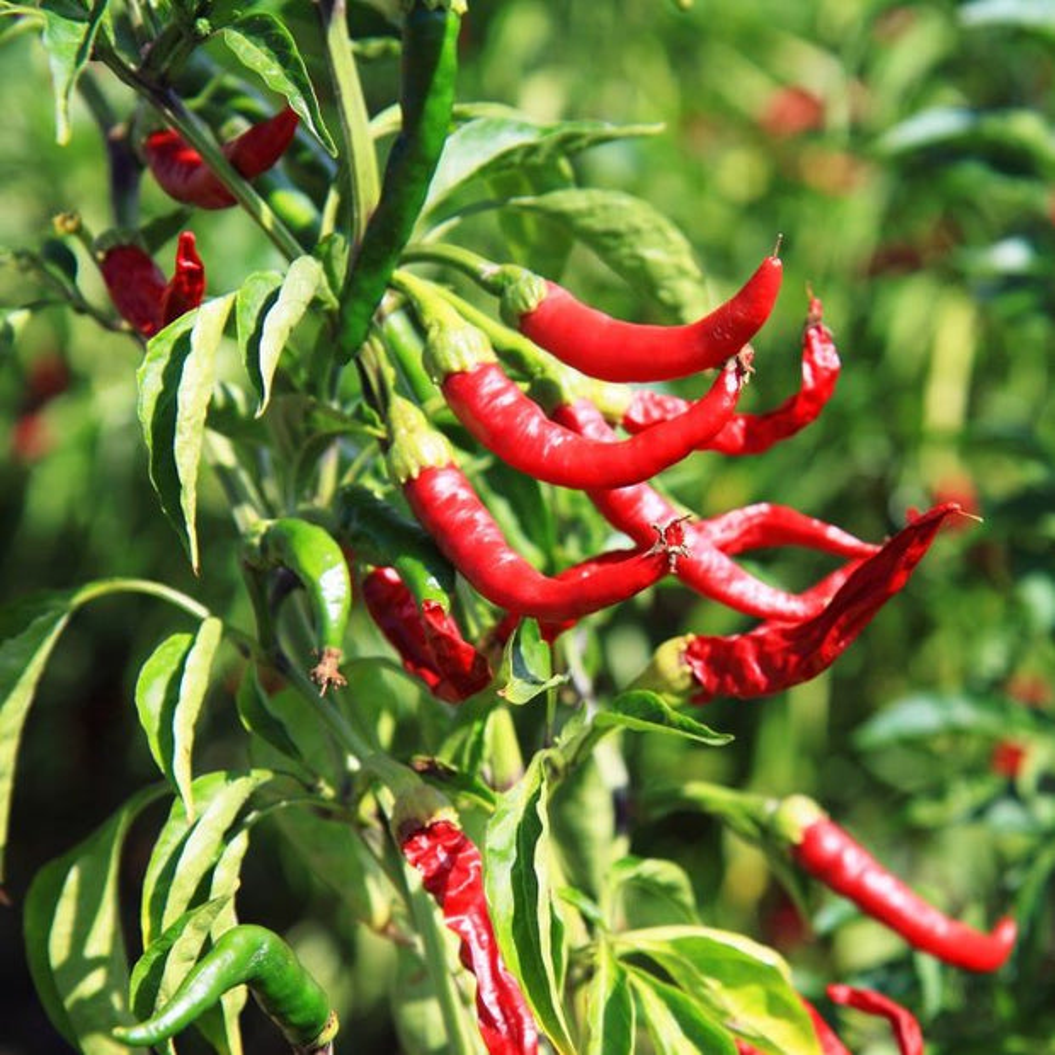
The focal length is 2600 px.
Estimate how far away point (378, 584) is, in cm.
63.3
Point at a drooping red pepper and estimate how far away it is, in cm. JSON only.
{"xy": [538, 431], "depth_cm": 59.1}
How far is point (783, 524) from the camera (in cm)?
65.5
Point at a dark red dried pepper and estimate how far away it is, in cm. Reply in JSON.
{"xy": [638, 341], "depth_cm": 59.0}
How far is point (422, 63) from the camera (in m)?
0.57
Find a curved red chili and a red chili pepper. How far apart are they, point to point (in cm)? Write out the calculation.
Curved red chili: at (487, 540), depth ≈ 58.4 cm
Red chili pepper: at (795, 640), depth ≈ 61.8 cm
Difference across the image ≈ 7.7 cm
Depth difference = 61.8 − 58.4 = 3.4 cm
Distance = √(difference across the image² + depth difference²) = √(7.7² + 3.4²) = 8.4 cm
